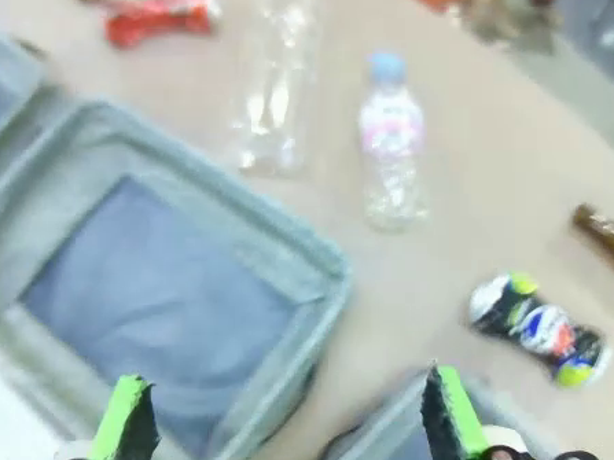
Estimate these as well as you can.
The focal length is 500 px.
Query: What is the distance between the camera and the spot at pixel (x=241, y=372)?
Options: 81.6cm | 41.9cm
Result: 41.9cm
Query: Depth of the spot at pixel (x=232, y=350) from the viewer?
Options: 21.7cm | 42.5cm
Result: 42.5cm
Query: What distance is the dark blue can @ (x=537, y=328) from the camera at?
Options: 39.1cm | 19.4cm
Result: 39.1cm
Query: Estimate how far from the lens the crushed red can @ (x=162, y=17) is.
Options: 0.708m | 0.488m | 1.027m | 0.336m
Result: 0.488m
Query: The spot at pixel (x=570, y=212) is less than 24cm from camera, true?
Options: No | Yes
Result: No
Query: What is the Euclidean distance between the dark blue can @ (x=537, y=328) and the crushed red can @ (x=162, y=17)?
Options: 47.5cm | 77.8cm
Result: 47.5cm
